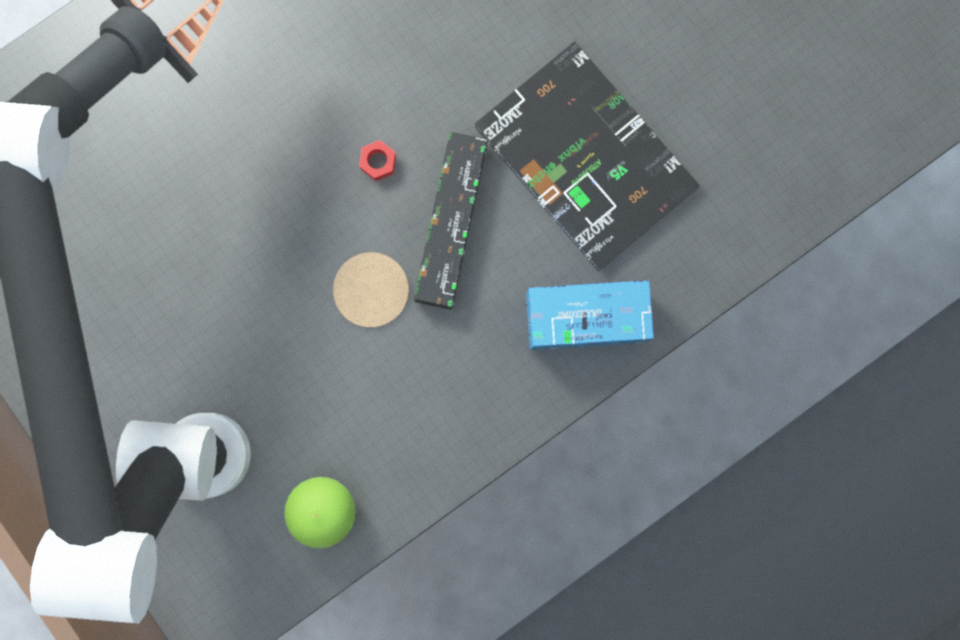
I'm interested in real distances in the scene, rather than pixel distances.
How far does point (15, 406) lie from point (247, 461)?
0.279 m

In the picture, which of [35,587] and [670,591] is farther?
[670,591]

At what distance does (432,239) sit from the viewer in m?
1.271

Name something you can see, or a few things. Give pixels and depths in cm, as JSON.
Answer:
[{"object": "nut", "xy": [369, 153], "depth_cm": 129.9}]

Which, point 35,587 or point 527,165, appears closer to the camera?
point 35,587

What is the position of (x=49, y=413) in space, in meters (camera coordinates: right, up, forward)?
(-0.353, -0.077, 0.917)

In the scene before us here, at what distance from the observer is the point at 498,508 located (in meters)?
2.097

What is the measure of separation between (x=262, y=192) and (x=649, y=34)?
0.495m

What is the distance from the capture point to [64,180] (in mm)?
1311

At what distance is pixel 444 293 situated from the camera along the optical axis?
4.152 feet

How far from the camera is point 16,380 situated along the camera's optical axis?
1291 mm

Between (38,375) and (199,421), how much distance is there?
34.1 cm

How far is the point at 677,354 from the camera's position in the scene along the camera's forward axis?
83.59 inches

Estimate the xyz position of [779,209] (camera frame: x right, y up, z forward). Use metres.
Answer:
(0.351, 0.130, 1.311)

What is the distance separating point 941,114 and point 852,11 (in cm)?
16.1

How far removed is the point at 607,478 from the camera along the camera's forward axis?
2102 mm

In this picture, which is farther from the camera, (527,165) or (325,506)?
(527,165)

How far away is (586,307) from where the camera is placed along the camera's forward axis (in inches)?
48.44
